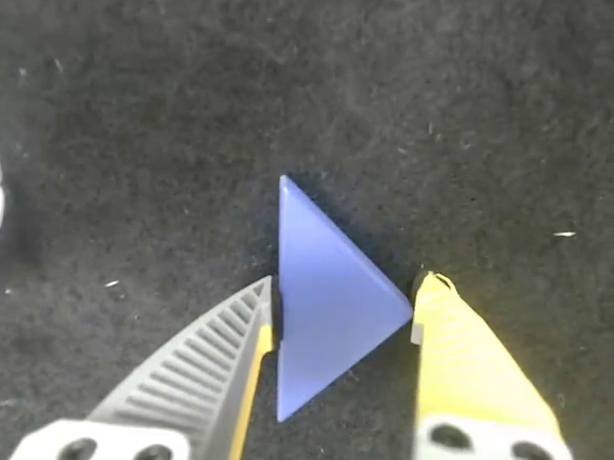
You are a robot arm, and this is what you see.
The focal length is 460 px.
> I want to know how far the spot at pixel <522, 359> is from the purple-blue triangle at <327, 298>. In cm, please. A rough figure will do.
6 centimetres
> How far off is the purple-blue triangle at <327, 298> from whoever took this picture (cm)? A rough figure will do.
11 centimetres
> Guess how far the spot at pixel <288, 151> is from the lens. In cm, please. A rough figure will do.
10 centimetres
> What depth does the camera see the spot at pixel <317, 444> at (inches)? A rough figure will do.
5 inches
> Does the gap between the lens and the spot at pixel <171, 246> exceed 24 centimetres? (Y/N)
N
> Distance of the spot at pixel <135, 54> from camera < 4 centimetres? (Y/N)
N
